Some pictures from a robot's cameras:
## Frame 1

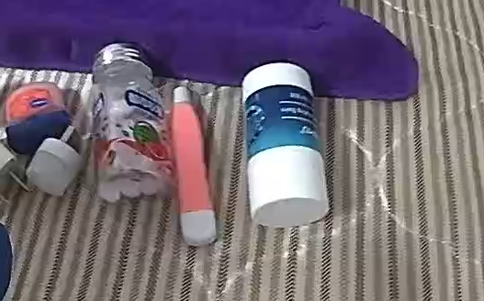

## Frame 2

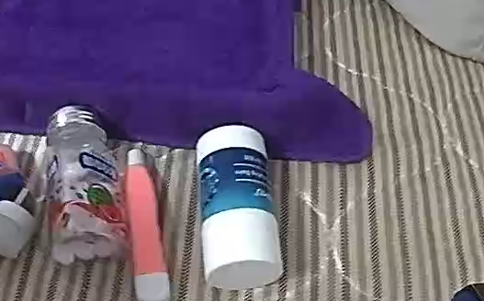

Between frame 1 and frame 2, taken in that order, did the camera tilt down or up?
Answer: up
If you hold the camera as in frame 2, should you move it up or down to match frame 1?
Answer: down
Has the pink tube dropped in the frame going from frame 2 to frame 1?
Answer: no
